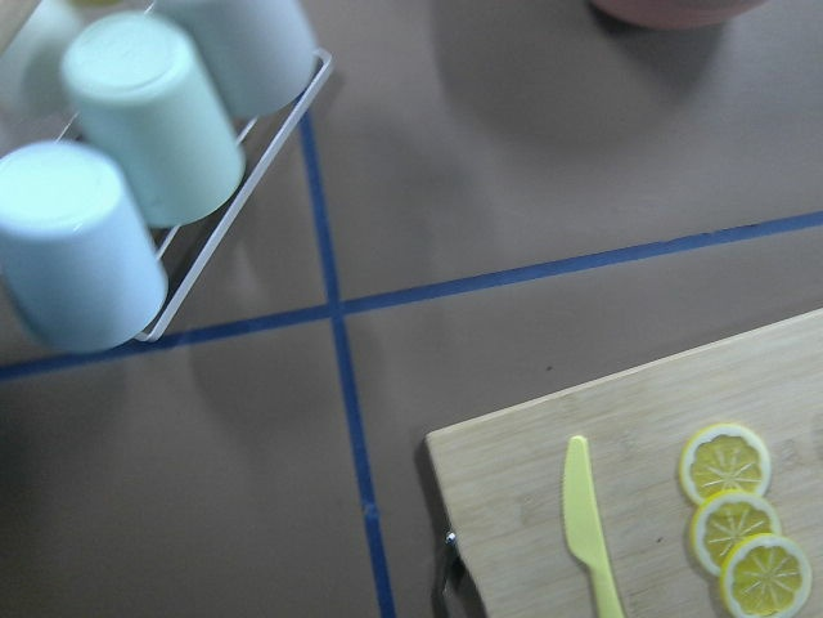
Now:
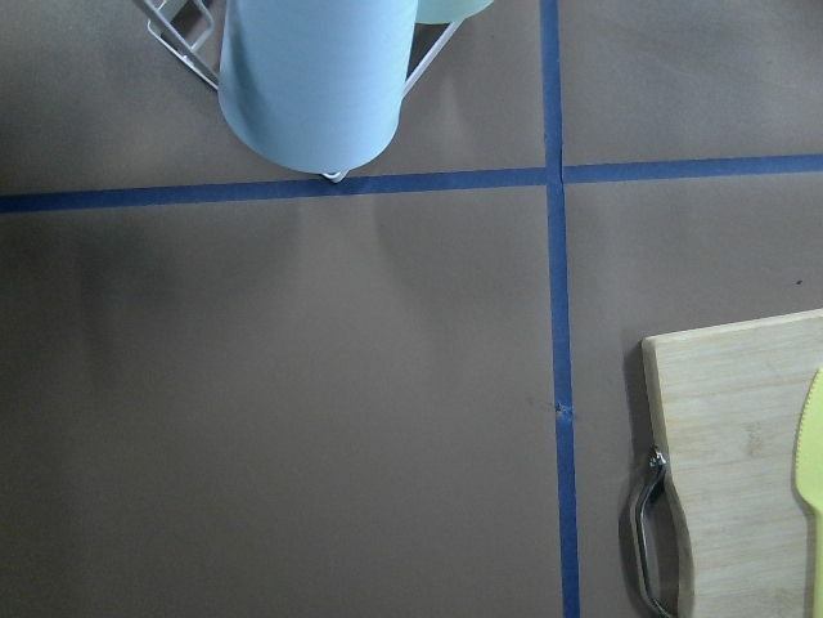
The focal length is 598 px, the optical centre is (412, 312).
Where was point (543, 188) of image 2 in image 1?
[327, 321]
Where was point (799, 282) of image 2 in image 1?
[549, 368]
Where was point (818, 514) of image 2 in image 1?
[592, 569]
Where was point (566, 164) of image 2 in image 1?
[343, 299]
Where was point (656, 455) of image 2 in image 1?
[449, 536]
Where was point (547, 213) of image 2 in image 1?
[332, 341]
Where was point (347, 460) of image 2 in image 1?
[185, 578]
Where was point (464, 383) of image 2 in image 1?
[280, 494]
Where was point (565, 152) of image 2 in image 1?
[341, 290]
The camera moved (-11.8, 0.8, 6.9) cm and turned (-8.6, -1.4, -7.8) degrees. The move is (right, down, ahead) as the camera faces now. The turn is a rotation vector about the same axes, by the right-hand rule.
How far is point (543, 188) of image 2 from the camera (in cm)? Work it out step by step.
Match in image 1: (327, 321)
Lens distortion: small
With the camera's turn undone = (327, 321) rotated by (8.6, 1.4, 7.8) degrees = (347, 220)
Parallax in x = 347 − 543 = -196 px
Pixels from centre = 347 − 412 = -65 px
Depth = (focal length × move right − pixels from centre × move ahead) ÷ parallax = (598 × (-11.8) − (-65) × 6.9) ÷ (-196) = (-7056.4 − (-448.5)) ÷ (-196) = -6607.9 ÷ (-196) = 33.7 cm
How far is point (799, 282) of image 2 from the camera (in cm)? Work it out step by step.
Match in image 1: (549, 368)
Lens distortion: small
With the camera's turn undone = (549, 368) rotated by (8.6, 1.4, 7.8) degrees = (561, 297)
Parallax in x = 561 − 799 = -238 px
Pixels from centre = 561 − 412 = 149 px
Depth = (focal length × move right − pixels from centre × move ahead) ÷ parallax = (598 × (-11.8) − 149 × 6.9) ÷ (-238) = (-7056.4 − 1028.1) ÷ (-238) = -8084.5 ÷ (-238) = 34.0 cm
